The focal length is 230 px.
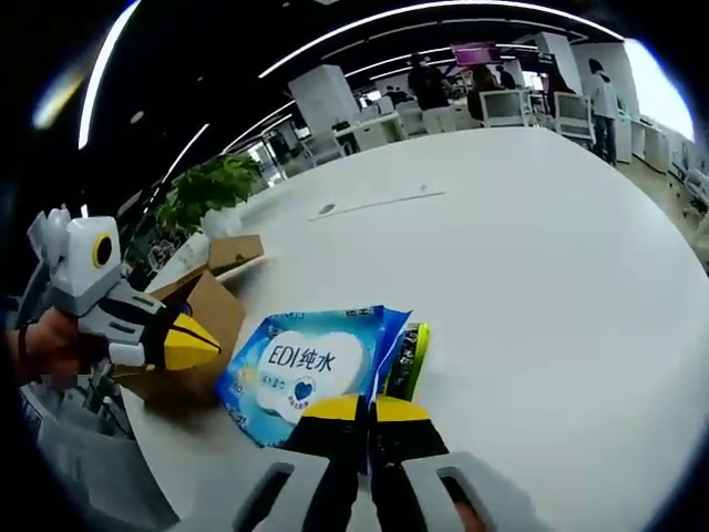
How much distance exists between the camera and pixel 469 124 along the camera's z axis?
2035mm

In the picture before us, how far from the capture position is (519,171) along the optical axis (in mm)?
335

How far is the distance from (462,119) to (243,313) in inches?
113.45

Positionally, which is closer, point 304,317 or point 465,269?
point 304,317

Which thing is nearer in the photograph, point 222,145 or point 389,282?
point 389,282

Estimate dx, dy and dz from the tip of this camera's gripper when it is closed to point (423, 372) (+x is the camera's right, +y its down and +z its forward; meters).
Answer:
(0.033, 0.010, 0.035)

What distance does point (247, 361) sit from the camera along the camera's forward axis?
182 millimetres

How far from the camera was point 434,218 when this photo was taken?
0.308 meters

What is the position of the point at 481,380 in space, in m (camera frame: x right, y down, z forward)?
(0.081, 0.067, 0.140)

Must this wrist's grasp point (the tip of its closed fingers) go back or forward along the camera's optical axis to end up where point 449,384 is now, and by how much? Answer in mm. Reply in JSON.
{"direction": "forward", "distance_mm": 21}

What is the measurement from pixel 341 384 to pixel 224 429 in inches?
6.68

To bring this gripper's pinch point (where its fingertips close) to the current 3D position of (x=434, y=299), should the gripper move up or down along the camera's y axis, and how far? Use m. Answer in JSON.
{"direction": "up", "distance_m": 0.042}

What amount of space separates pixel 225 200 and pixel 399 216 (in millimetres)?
571

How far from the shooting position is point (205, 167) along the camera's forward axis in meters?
0.542

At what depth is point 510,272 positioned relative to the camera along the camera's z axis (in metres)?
0.196

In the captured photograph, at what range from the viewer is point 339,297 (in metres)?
0.261

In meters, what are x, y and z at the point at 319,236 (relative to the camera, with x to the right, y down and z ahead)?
(-0.079, -0.085, 0.398)

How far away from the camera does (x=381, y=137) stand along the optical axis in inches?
103.05

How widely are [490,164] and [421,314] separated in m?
0.393

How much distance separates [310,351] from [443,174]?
0.424 metres

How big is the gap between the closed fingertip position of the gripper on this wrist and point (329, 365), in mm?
36

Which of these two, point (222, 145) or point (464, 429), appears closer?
point (464, 429)

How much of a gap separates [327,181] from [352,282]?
0.553 m

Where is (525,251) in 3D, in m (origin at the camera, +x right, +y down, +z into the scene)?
(0.170, -0.036, 0.204)

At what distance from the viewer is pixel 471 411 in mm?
128

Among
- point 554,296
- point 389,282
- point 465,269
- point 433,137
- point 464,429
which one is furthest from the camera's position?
point 433,137

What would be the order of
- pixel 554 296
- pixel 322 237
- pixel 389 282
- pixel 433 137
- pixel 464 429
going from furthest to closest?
1. pixel 433 137
2. pixel 322 237
3. pixel 389 282
4. pixel 554 296
5. pixel 464 429
